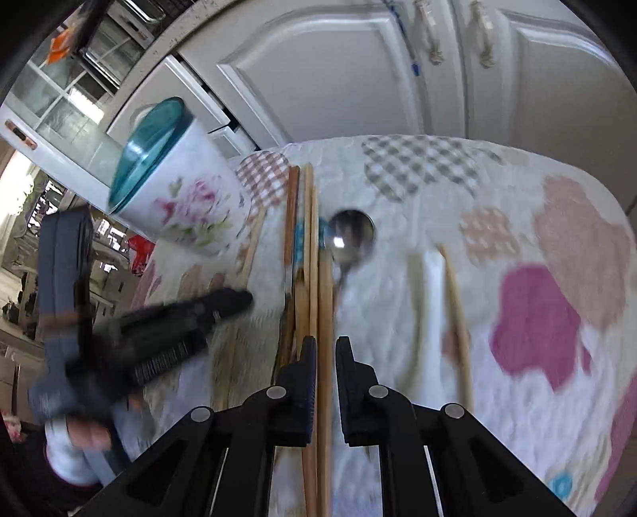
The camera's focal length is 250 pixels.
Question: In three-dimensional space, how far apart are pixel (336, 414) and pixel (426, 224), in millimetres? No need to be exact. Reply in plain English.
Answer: The estimated distance from pixel (426, 224) to pixel (336, 414) is 144 millimeters.

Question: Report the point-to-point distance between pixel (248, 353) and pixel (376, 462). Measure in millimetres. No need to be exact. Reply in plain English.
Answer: The distance from pixel (248, 353) to pixel (376, 462) is 123 millimeters.

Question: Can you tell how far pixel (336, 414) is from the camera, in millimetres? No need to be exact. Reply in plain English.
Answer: The depth of pixel (336, 414) is 140 millimeters.

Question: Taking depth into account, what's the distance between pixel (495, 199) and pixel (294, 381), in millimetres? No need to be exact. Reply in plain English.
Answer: A string stretched from pixel (495, 199) to pixel (294, 381) would measure 184 millimeters.

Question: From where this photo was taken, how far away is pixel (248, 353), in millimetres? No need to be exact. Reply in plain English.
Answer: The distance from the camera to pixel (248, 353) is 180 millimeters.

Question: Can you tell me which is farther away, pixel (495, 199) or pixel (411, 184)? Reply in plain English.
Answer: In terms of distance to the camera, between pixel (495, 199) and pixel (411, 184) the larger belongs to pixel (411, 184).

